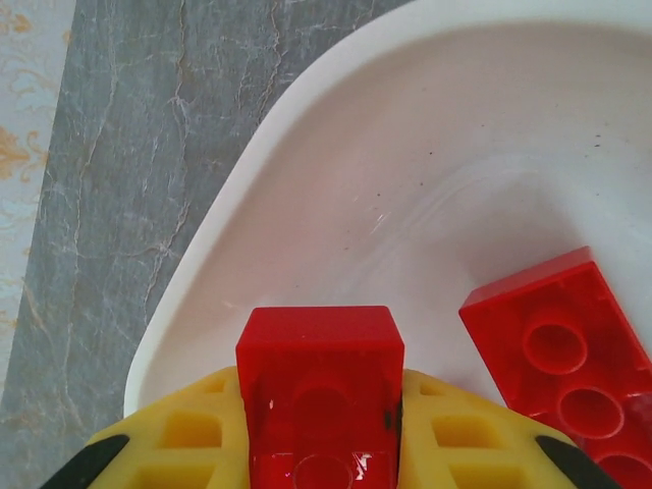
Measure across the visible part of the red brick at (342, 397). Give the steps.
Physical size: about 3.0 cm
Edges: (242, 397), (401, 397)
Size in pixels = 401 - 242 = 159 px
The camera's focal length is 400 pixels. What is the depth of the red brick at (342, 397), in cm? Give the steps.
Distance from the camera = focal length * physical size / size in pixels = 400 * 3.0 / 159 = 7.5 cm
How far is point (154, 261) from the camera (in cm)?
19.6
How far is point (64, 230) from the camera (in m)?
0.234
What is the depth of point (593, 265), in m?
0.085
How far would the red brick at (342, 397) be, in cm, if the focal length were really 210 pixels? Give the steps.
Distance from the camera = focal length * physical size / size in pixels = 210 * 3.0 / 159 = 4.0 cm
